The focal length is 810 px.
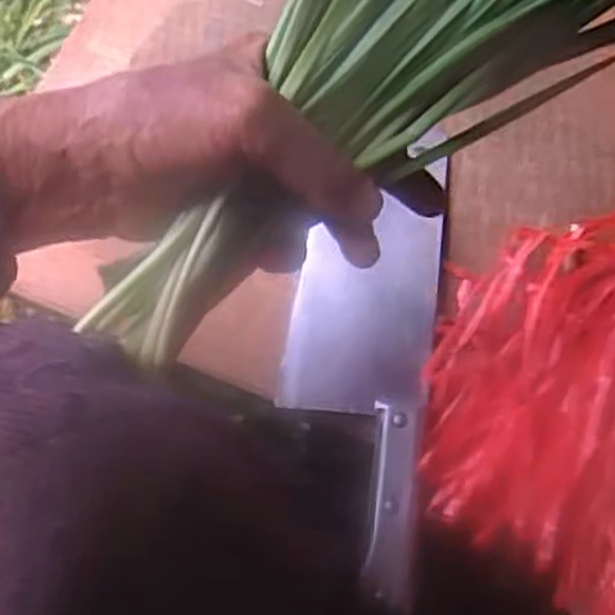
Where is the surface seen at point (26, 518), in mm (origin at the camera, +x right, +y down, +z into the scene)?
(-72, 55, 211)

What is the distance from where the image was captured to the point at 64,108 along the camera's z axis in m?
0.29

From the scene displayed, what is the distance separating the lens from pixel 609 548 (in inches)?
15.19

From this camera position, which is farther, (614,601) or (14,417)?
(614,601)

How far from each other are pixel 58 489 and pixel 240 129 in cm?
13.3

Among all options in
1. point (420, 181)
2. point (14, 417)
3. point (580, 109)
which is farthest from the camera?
point (580, 109)

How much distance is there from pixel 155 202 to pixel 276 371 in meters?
0.16

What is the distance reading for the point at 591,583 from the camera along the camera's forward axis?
385mm

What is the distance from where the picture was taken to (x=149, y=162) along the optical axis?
0.948ft

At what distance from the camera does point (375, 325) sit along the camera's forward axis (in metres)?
0.45

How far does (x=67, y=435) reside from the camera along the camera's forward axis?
22.8 centimetres

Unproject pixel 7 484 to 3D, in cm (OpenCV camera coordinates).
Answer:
(-7.8, 4.7, 21.4)

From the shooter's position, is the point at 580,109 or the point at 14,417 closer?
the point at 14,417

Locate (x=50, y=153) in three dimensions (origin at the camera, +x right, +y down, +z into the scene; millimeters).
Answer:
(-88, -53, 291)

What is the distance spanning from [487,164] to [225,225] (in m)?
0.23

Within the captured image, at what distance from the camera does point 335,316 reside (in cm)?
45.3

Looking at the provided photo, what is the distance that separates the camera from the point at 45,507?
21.4 cm

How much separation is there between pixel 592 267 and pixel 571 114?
113mm

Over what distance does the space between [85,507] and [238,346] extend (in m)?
0.24

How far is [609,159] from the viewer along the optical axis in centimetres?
47.3

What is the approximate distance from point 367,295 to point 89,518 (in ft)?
0.86

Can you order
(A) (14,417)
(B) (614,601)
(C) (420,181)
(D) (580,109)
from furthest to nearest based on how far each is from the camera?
(D) (580,109)
(B) (614,601)
(C) (420,181)
(A) (14,417)

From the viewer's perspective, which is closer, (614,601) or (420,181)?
(420,181)
